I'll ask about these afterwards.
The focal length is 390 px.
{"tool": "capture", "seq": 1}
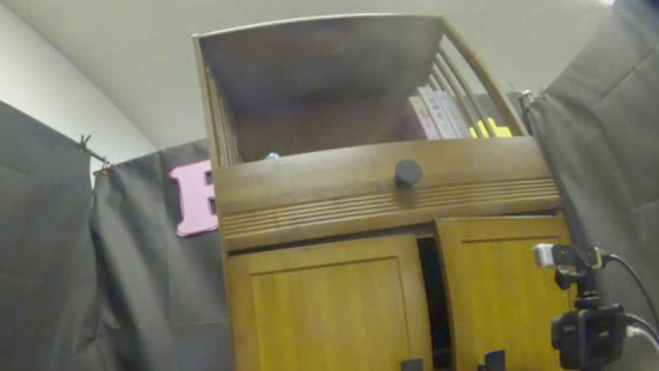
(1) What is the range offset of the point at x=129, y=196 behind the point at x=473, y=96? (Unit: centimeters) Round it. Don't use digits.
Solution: thirty centimetres
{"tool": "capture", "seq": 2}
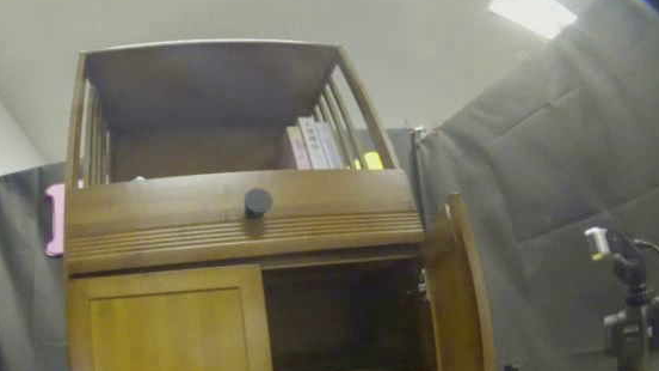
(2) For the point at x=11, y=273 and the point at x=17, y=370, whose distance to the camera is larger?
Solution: the point at x=11, y=273
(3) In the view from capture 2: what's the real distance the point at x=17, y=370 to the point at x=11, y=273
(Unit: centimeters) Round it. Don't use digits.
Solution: thirty-seven centimetres
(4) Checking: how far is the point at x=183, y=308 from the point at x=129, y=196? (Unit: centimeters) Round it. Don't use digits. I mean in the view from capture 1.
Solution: fifty-three centimetres
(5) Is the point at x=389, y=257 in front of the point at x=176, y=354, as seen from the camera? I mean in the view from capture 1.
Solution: yep
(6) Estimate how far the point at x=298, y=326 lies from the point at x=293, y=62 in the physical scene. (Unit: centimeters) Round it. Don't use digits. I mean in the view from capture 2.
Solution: seventy-two centimetres
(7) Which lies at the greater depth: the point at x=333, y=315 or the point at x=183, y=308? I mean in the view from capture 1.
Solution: the point at x=183, y=308
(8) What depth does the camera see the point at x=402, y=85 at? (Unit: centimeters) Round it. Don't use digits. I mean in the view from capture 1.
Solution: one hundred six centimetres
